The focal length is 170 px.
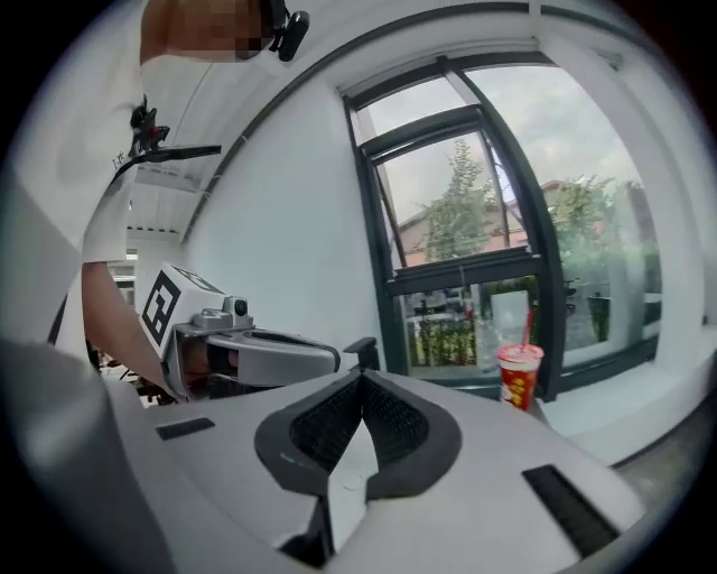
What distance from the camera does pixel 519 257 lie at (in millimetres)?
539

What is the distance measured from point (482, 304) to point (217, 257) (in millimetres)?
2090

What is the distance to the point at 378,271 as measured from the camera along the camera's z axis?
806 mm

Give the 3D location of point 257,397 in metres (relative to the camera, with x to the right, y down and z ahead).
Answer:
(-0.048, 0.050, 0.063)

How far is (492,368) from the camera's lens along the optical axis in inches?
28.92

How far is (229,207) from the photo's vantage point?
3.953ft

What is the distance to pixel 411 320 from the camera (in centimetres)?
94.5

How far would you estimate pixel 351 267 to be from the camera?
0.689 m

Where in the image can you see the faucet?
(361, 349)

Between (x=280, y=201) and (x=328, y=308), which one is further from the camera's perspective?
(x=280, y=201)

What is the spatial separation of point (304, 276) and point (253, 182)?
0.946 meters

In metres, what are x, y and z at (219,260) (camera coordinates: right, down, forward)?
(-1.336, -0.270, 1.290)

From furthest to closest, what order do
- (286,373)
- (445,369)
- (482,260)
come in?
(445,369) → (482,260) → (286,373)

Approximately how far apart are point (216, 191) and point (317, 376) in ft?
7.984

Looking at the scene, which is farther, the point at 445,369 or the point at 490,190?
the point at 445,369

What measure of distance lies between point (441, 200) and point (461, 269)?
1.263ft

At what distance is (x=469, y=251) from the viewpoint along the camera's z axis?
71.0 centimetres

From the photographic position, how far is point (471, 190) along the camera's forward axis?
2.234 ft
